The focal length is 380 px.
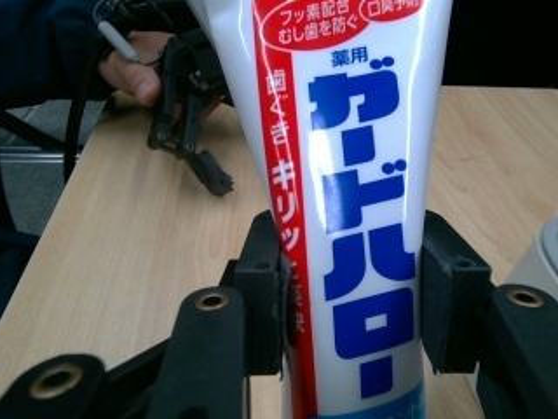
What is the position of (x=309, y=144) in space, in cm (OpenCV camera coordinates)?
(0.6, -1.3, 7.7)

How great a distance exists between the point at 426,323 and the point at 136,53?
1.012 ft

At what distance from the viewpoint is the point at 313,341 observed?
0.266 feet

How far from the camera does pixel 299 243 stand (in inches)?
3.12

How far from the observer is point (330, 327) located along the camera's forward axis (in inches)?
3.15

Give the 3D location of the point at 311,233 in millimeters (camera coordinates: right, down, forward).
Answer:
(7, 5, 78)

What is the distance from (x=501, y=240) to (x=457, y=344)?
275 millimetres

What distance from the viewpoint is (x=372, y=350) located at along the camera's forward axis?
0.080 m

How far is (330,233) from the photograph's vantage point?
7.8cm

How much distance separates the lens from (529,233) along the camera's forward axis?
0.306m

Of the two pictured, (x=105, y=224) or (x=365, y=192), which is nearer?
(x=365, y=192)

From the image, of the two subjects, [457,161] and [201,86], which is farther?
[457,161]

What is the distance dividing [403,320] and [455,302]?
0.014 meters

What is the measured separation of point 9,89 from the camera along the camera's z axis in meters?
0.377

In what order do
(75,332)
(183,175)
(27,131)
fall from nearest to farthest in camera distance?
(75,332) → (183,175) → (27,131)

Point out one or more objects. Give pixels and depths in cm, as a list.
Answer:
- white plastic toothpaste tube (349,175): 7.7 cm

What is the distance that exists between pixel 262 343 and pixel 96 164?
328 millimetres

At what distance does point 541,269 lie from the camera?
5.80 inches
